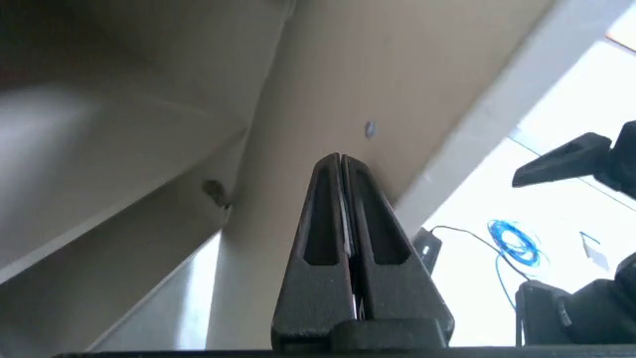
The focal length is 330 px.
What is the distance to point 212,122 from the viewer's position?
1.585ft

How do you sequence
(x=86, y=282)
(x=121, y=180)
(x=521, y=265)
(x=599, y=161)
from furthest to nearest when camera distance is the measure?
(x=521, y=265) > (x=86, y=282) > (x=121, y=180) > (x=599, y=161)

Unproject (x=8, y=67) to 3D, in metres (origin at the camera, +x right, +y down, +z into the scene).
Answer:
(-0.400, -0.150, 0.412)

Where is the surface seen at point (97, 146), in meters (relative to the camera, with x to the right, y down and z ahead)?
(-0.255, -0.042, 0.370)

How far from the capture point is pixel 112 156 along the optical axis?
367mm

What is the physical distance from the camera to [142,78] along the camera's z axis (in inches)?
19.85

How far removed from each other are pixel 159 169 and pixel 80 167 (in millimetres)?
76

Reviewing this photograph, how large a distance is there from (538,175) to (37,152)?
476 mm

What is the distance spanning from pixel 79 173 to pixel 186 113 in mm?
178

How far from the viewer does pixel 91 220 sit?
30.5 centimetres

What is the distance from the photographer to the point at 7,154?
1.049 ft

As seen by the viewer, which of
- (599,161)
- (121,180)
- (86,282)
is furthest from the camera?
(86,282)

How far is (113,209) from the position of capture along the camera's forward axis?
324 millimetres

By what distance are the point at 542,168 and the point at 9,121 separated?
0.528m

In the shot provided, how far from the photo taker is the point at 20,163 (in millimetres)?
318

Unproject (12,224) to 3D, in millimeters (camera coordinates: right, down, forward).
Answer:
(-263, 35, 274)

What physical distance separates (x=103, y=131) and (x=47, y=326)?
0.929 feet

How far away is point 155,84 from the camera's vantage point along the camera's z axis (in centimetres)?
50.5

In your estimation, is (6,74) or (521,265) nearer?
(6,74)

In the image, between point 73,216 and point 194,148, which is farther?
point 194,148

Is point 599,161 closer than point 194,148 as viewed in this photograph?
Yes

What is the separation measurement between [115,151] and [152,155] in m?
0.039

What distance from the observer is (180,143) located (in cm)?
42.5
